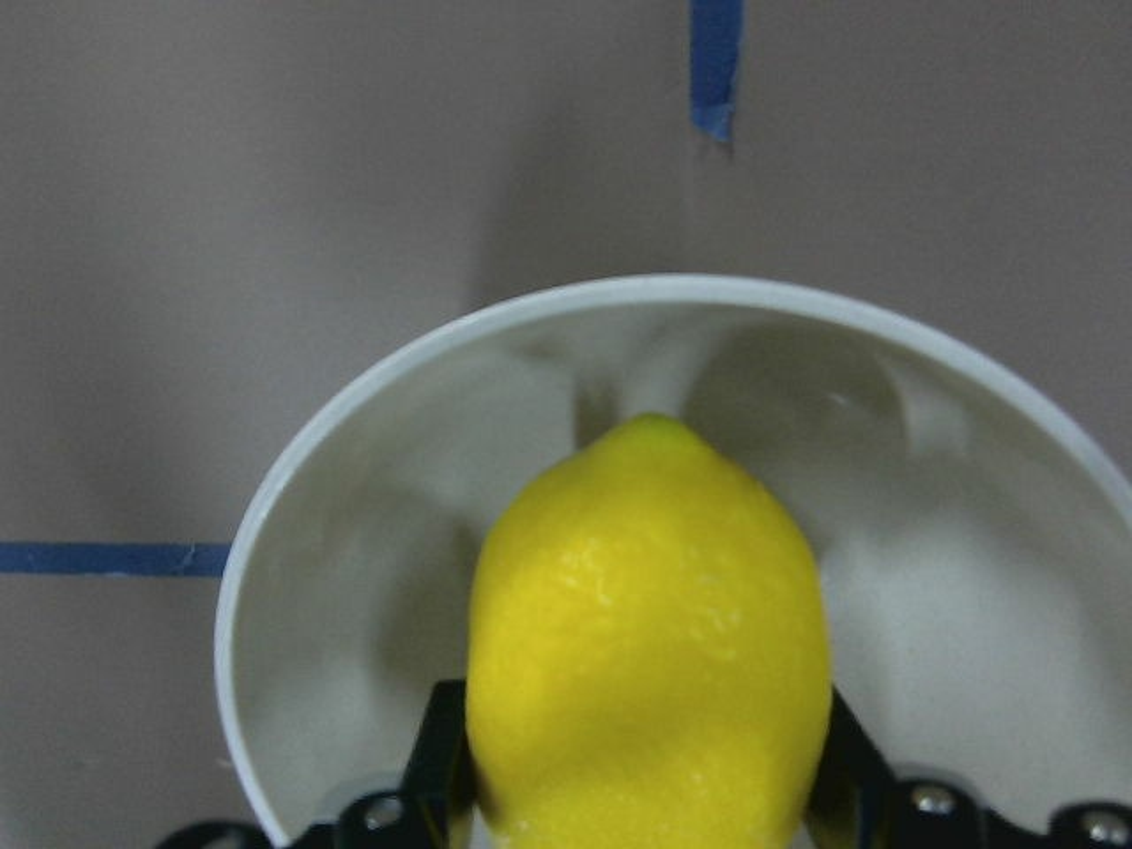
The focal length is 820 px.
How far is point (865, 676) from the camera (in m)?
0.20
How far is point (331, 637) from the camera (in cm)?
16.0
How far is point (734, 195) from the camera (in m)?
0.17
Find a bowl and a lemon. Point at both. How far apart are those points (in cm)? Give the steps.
Bowl: at (961, 512), depth ≈ 16.3 cm
Lemon: at (650, 688), depth ≈ 12.3 cm
Difference across the image ≈ 6.9 cm
Depth difference = 16.3 − 12.3 = 4.0 cm
Distance = √(difference across the image² + depth difference²) = √(6.9² + 4.0²) = 8.0 cm
